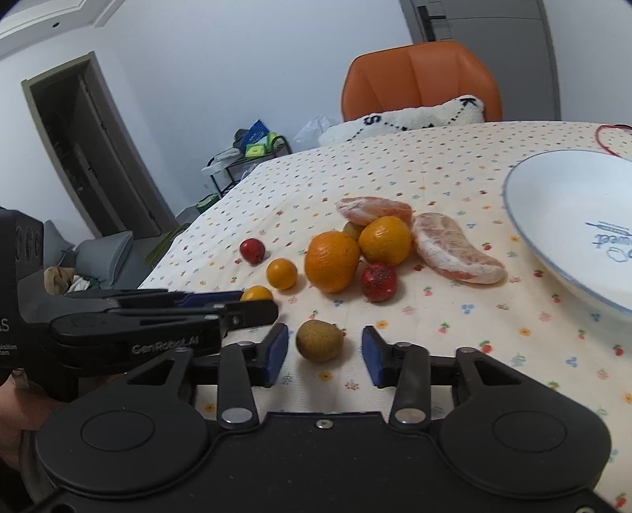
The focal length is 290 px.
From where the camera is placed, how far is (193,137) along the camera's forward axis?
213.4 centimetres

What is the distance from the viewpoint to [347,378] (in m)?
0.16

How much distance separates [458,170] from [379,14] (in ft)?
5.32

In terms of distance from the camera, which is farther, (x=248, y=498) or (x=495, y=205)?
(x=495, y=205)

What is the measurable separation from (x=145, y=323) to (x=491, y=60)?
191.6 centimetres

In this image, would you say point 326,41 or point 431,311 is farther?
point 326,41

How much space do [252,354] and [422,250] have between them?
140 millimetres

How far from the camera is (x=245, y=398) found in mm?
63

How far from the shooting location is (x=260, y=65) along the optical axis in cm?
162.7

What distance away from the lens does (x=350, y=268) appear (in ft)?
0.65

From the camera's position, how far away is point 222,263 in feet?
0.99

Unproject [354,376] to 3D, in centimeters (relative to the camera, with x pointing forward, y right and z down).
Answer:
(15.5, 1.7, 6.5)

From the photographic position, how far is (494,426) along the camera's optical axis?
0.05 m

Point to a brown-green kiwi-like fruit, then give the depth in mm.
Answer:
(319,340), 158 mm

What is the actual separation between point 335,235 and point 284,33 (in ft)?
6.23

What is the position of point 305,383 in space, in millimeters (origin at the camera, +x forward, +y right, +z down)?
(161, -11, 72)

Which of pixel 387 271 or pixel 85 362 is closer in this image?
pixel 85 362

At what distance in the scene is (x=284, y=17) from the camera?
135.8 centimetres
